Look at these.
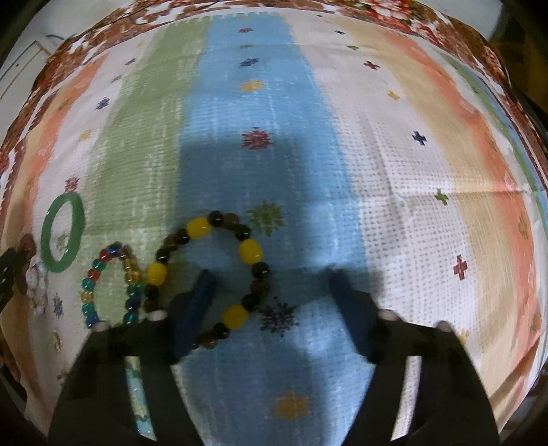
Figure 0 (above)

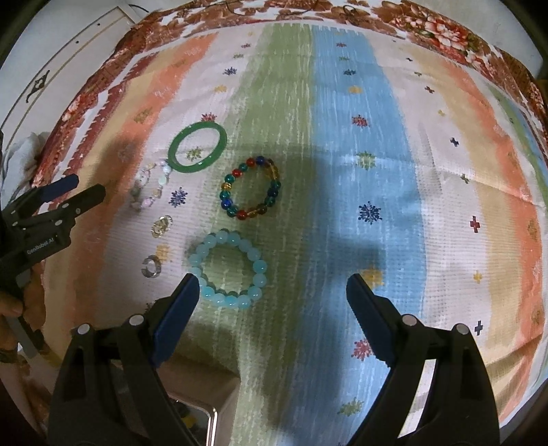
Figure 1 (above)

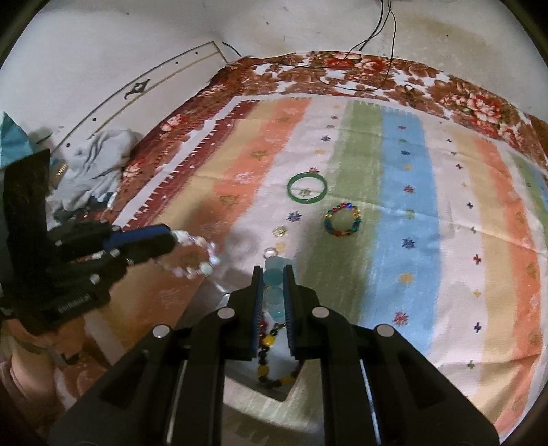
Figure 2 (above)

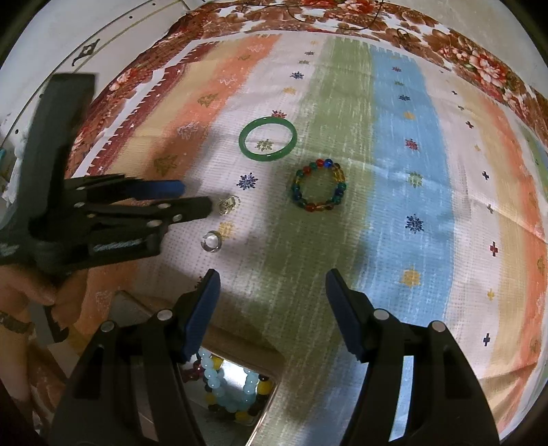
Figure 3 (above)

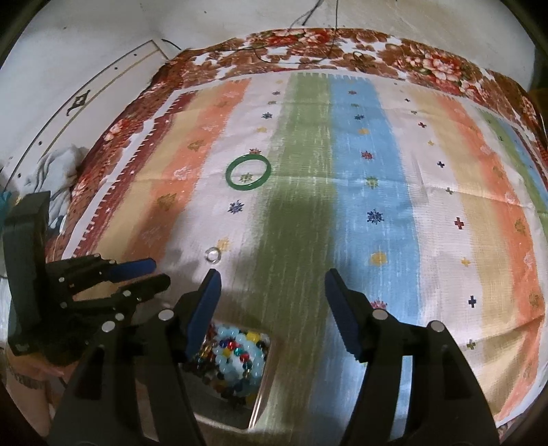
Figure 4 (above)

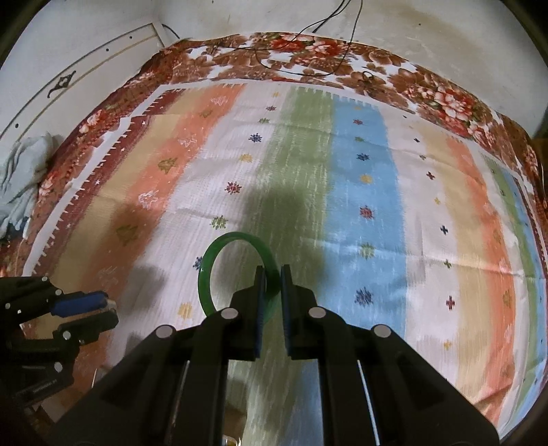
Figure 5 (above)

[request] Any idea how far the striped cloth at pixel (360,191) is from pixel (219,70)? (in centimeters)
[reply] 59.5
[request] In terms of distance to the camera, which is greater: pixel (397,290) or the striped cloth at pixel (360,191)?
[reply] striped cloth at pixel (360,191)
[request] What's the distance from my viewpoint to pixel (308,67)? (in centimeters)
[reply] 53.2
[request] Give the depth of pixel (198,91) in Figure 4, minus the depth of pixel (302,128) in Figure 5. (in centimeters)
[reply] 19.3
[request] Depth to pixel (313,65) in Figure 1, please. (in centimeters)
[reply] 26.2
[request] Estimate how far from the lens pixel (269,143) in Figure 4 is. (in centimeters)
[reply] 35.7
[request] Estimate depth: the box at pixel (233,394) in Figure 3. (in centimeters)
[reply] 14.6
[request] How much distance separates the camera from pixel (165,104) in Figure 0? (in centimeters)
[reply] 15.7
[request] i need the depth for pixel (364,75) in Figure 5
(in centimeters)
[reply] 52.5
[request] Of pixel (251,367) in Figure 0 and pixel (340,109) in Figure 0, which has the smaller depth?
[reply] pixel (251,367) in Figure 0
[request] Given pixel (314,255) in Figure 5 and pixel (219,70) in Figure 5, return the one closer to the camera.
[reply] pixel (314,255) in Figure 5
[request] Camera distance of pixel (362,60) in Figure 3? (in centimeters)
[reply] 31.1
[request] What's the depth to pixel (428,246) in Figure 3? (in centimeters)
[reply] 17.8
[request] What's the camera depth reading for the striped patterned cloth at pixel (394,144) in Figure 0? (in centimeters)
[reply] 14.3
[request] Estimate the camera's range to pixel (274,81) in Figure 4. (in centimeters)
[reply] 49.1
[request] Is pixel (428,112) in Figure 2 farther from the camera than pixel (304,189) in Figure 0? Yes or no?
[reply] yes
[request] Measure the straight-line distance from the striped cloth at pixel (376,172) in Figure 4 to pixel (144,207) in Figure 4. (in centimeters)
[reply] 39.9
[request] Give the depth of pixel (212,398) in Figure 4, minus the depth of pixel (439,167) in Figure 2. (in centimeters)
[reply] -17.8
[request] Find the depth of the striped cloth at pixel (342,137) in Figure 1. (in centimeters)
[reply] 20.9
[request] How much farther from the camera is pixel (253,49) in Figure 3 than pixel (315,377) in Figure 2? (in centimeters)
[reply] 16.8
